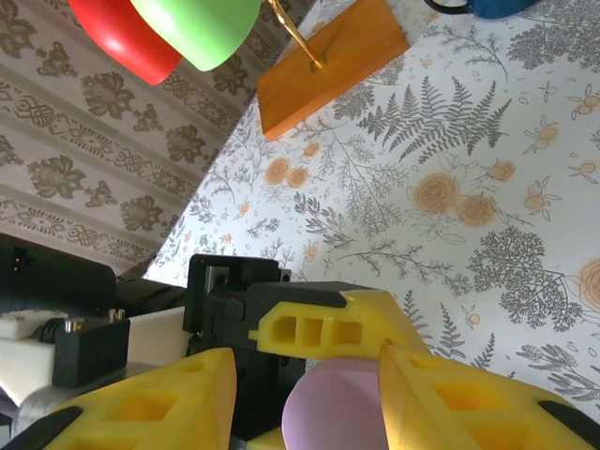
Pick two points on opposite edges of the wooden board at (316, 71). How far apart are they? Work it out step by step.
Physical span ≈ 20.8 cm
Edge pixels: (260, 112), (393, 17)
Span in the image = sqrt((393 - 260)^2 + (112 - 17)^2) = 163 px
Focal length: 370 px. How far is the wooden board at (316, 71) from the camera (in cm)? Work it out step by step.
Depth = focal length * physical span / span in the image = 370 * 20.8 / 163 = 47.2 cm
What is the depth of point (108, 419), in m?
0.061
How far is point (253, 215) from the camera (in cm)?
47.8
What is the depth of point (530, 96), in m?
0.316
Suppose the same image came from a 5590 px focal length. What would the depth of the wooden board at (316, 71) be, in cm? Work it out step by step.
Depth = focal length * physical span / span in the image = 5590 * 20.8 / 163 = 713.3 cm
